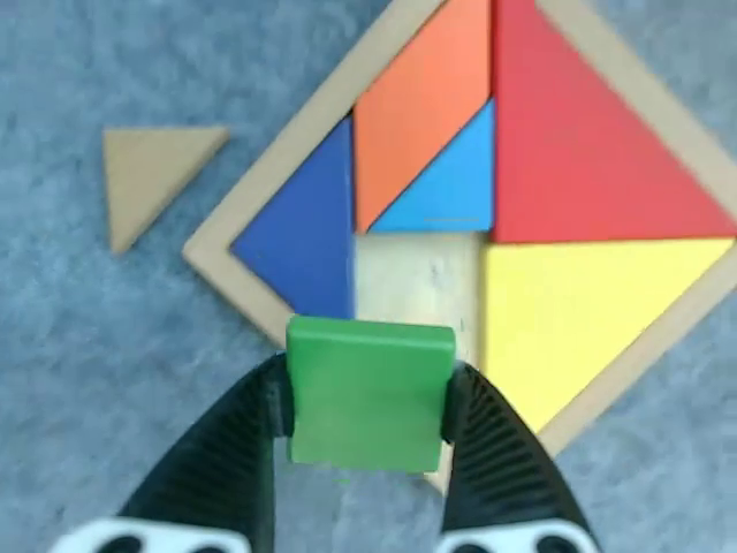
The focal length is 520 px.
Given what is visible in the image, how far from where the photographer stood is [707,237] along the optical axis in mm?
141

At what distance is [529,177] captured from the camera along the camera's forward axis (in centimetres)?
13.9

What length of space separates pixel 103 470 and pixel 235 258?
0.274 ft

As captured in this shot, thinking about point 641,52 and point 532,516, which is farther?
point 641,52

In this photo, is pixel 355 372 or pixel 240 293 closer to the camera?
pixel 355 372

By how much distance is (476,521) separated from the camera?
0.080 metres

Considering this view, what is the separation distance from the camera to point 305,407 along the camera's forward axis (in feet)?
0.402

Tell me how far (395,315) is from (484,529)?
8.0 centimetres

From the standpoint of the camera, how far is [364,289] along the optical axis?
0.152 meters

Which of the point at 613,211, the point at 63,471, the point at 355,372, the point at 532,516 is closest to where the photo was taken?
the point at 532,516

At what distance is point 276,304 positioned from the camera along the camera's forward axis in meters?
0.148

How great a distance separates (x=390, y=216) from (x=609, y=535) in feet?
0.401

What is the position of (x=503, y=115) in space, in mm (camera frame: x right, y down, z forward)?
(32, -42, 137)

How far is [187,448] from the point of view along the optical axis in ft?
0.298

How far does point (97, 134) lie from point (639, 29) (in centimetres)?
15.4

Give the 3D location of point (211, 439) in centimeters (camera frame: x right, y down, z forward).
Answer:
(-3.1, 2.9, 9.4)

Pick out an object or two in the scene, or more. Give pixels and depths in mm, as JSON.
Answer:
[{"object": "light blue triangle", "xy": [443, 190], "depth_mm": 140}, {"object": "red triangle", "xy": [587, 137], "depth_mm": 138}, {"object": "yellow triangle", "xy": [575, 317], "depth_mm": 145}, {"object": "green square", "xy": [369, 398], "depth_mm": 120}, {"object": "orange parallelogram", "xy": [422, 111], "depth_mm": 137}, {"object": "square wooden tray", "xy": [264, 290], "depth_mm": 147}]

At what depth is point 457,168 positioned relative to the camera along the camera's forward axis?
13.9 centimetres
